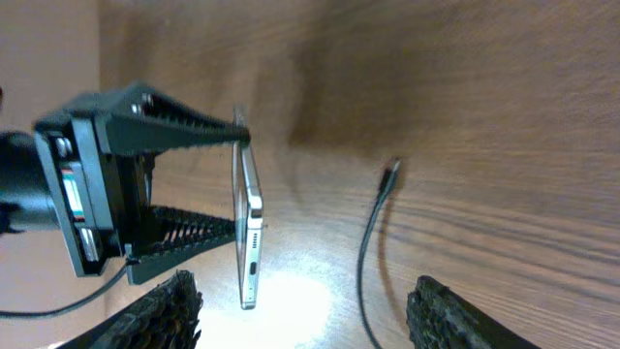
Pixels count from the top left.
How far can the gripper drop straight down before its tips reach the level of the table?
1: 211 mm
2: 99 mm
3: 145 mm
3
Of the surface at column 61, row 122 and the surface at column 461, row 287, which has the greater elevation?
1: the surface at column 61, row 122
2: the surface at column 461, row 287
1
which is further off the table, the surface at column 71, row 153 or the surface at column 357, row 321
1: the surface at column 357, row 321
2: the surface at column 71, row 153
2
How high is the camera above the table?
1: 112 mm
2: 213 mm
2
